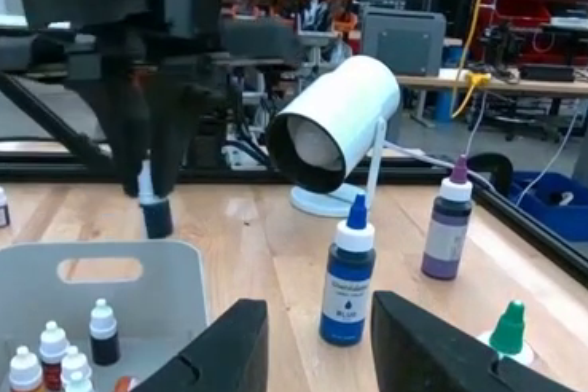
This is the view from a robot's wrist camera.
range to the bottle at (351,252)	13.9 inches.
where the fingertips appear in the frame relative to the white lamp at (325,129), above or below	Below.
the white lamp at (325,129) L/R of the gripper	Right.
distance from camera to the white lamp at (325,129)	20.0 inches.
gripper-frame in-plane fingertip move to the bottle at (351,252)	Right by 1.7 inches; down by 3.5 inches.
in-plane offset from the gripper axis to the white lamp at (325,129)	Right by 1.7 inches; down by 1.5 inches.
